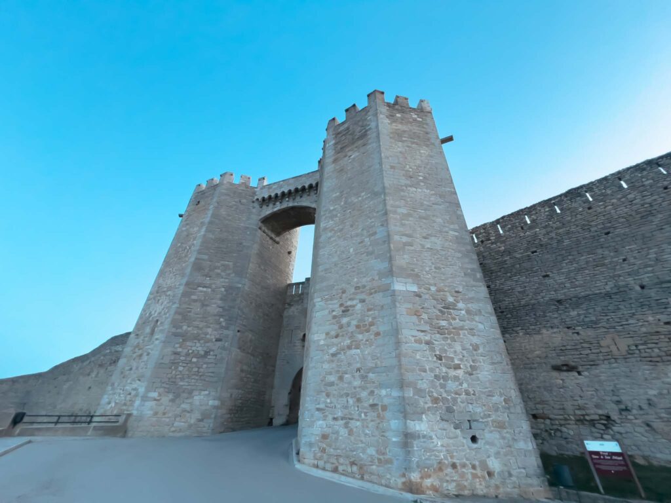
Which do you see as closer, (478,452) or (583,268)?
(478,452)

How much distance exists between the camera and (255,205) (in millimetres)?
12711

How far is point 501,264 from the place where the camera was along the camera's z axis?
30.2 ft

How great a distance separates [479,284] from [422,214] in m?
1.98

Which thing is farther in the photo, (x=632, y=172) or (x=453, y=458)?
(x=632, y=172)

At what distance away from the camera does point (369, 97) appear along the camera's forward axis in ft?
31.2

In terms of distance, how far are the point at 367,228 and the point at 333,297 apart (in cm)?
177

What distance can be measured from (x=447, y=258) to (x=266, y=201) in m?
8.48

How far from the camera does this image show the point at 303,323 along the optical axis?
38.3ft

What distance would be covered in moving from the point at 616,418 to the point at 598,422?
311 mm

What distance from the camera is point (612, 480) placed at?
16.4 ft

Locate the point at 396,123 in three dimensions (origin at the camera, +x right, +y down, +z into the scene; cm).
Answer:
(178, -377, 877)

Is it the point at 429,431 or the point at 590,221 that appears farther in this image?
the point at 590,221

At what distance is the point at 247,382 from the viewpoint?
9656 mm

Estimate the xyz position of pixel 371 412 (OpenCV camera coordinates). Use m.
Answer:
(0.59, 2.60, 4.81)

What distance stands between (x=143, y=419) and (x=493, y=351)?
8.53 metres

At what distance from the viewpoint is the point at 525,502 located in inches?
157

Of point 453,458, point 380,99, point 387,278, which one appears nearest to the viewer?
point 453,458

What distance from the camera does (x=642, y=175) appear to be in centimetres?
761

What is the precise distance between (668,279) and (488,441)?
5587mm

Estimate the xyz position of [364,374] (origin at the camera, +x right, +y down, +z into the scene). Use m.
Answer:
(0.50, 2.14, 5.18)

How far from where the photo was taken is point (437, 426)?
448 cm

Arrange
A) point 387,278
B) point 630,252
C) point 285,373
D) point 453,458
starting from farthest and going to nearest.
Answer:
point 285,373
point 630,252
point 387,278
point 453,458
